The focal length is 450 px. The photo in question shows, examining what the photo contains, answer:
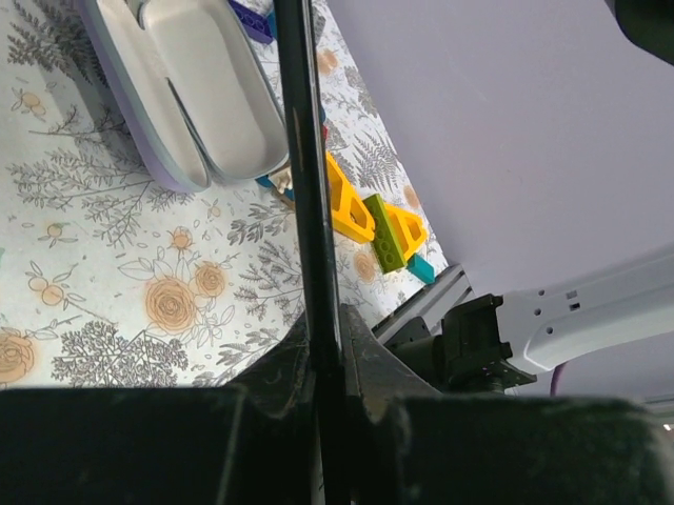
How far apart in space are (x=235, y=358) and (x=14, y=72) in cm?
24.7

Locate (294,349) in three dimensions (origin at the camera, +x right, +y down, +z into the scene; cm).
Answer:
(-0.9, 2.2, 10.0)

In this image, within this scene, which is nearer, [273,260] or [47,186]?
[47,186]

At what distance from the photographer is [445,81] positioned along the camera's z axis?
0.691m

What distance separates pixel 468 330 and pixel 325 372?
0.346 m

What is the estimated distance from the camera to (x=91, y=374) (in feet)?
0.877

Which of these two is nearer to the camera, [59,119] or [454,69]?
[59,119]

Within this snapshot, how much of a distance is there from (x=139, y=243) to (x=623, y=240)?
2.045 feet

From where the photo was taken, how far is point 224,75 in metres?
0.420

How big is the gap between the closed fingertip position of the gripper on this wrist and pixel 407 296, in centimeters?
45.1

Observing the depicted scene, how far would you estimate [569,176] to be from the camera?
25.27 inches

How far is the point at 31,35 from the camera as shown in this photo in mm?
315

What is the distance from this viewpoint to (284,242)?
0.444 meters

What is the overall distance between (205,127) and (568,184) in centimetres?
50.9

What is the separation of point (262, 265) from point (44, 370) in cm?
19.3

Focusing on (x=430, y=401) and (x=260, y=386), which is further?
(x=260, y=386)

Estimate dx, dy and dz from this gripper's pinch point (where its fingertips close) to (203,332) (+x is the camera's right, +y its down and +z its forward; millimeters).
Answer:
(-97, 40, 187)

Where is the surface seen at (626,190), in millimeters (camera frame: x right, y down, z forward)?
(394, -84, 612)

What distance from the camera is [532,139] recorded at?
0.653 meters

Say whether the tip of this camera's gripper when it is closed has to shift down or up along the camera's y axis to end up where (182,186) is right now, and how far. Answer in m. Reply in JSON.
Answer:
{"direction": "up", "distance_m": 0.068}

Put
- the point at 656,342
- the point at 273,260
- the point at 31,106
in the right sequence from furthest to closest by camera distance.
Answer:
the point at 656,342 → the point at 273,260 → the point at 31,106

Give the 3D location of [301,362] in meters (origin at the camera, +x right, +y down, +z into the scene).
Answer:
(-0.007, 0.023, 0.094)

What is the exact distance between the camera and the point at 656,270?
12.65 inches

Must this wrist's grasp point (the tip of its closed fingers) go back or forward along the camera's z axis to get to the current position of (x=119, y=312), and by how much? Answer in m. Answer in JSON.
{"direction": "forward", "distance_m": 0.145}

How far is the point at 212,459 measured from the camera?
1.23 inches

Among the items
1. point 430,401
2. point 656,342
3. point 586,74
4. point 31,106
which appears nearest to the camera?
point 430,401

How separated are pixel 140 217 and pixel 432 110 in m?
0.520
